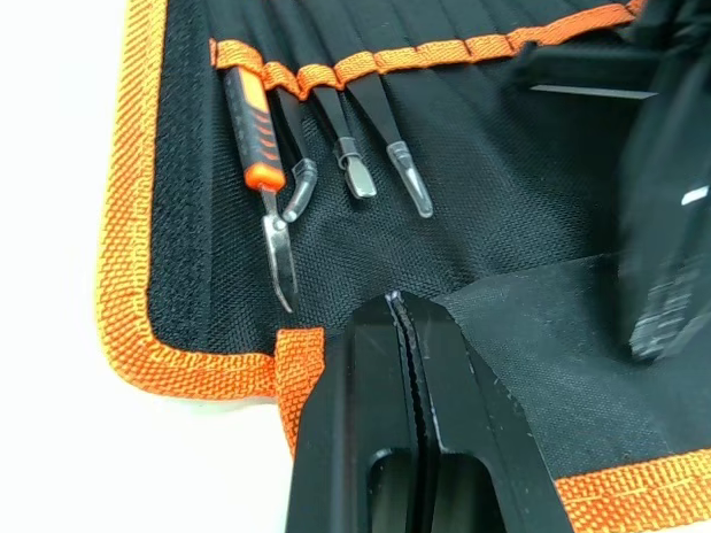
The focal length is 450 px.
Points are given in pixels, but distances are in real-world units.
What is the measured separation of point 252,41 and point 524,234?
10.1 centimetres

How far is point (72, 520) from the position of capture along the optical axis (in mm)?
85

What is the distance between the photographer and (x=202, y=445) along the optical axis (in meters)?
0.091

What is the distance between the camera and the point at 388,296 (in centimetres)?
9.4

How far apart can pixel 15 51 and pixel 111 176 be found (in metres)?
0.130

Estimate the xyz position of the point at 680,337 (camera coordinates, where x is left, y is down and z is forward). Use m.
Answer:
(-0.068, 0.015, 0.094)

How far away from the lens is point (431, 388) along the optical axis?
0.213 ft

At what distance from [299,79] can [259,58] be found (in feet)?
0.046

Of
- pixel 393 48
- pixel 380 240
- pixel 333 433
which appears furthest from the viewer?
pixel 393 48

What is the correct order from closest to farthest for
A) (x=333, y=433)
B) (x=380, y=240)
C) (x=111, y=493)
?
(x=333, y=433) < (x=111, y=493) < (x=380, y=240)

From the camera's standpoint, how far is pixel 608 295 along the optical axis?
0.100 meters

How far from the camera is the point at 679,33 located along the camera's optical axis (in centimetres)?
10.9

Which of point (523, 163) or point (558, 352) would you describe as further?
point (523, 163)

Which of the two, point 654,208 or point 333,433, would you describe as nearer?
point 333,433

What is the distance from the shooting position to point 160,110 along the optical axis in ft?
0.345

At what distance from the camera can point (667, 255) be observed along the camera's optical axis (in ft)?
0.305

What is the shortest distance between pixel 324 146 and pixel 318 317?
0.054 meters

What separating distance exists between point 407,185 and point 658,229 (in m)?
0.059

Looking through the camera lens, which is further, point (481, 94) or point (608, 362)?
point (481, 94)

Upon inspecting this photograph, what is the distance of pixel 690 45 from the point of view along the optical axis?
0.105m

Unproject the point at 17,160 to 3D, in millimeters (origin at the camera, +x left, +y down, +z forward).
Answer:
(105, -33, 139)

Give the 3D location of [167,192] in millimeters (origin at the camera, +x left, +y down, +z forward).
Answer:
(41, -16, 99)

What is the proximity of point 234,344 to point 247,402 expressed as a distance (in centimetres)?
1.2
